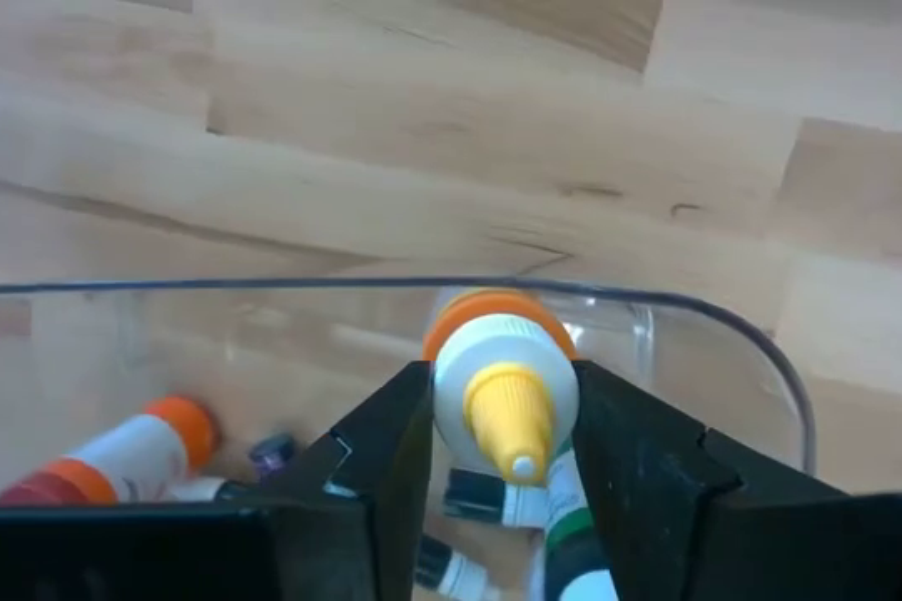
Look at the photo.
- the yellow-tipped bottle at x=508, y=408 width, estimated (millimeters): 14
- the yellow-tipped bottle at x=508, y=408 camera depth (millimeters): 90
